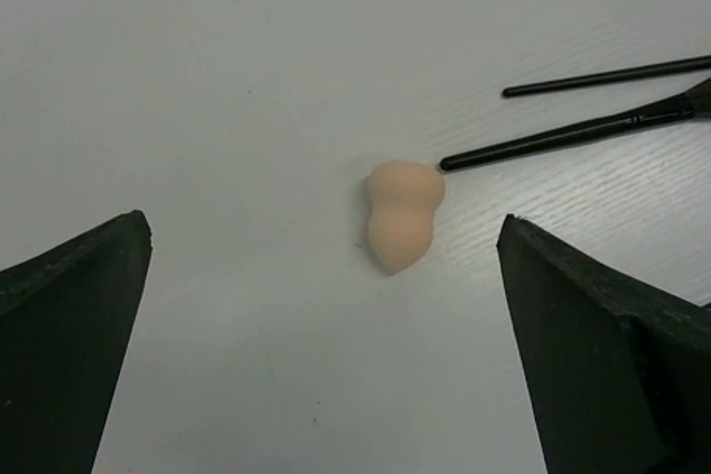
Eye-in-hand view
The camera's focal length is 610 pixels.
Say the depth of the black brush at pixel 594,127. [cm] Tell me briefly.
33.2 centimeters from the camera.
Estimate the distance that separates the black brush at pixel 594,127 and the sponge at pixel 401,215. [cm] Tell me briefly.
12.0 centimeters or so.
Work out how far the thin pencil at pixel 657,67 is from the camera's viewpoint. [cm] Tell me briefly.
About 34.1 centimeters.
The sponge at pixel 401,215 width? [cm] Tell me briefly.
Maybe 3.4 centimeters.
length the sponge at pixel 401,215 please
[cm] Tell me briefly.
Somewhere around 5.5 centimeters.
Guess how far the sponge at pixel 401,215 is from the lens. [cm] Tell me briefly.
30.5 centimeters.
